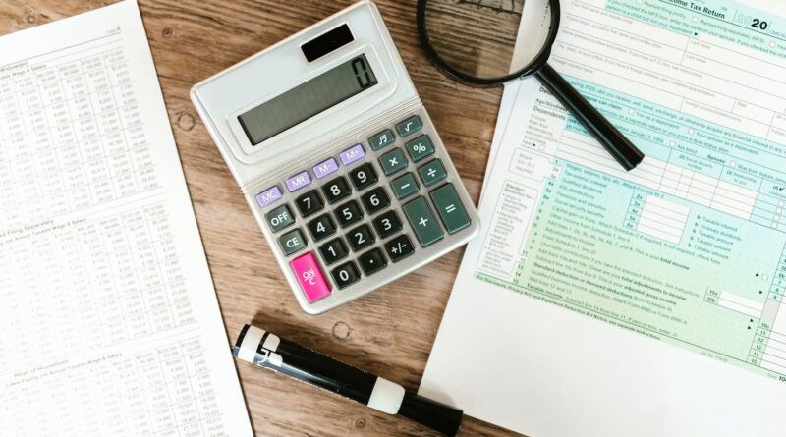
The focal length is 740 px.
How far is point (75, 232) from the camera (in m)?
0.449
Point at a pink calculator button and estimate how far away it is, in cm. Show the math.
Location: (310, 278)
Opposite edges: (301, 256), (319, 299)
Apparent span = √((319 − 301)² + (299 − 256)²) = 47 px
Real span ≈ 2.6 cm
Depth = focal length × real span / apparent span = 740 × 2.6 / 47 = 40.9 cm
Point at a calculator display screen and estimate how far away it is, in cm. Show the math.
Location: (308, 99)
Opposite edges: (245, 131), (370, 68)
Apparent span = √((370 − 245)² + (131 − 68)²) = 140 px
Real span ≈ 7.9 cm
Depth = focal length × real span / apparent span = 740 × 7.9 / 140 = 41.8 cm
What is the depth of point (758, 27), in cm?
44.4
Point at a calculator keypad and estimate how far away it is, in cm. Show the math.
Location: (364, 209)
Opposite edges: (281, 250), (444, 168)
Apparent span = √((444 − 281)² + (250 − 168)²) = 182 px
Real span ≈ 10.3 cm
Depth = focal length × real span / apparent span = 740 × 10.3 / 182 = 41.9 cm
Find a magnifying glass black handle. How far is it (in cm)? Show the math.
Location: (590, 118)
Opposite edges: (540, 68), (638, 164)
Apparent span = √((638 − 540)² + (164 − 68)²) = 137 px
Real span ≈ 8.1 cm
Depth = focal length × real span / apparent span = 740 × 8.1 / 137 = 43.8 cm
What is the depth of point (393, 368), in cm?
44.9
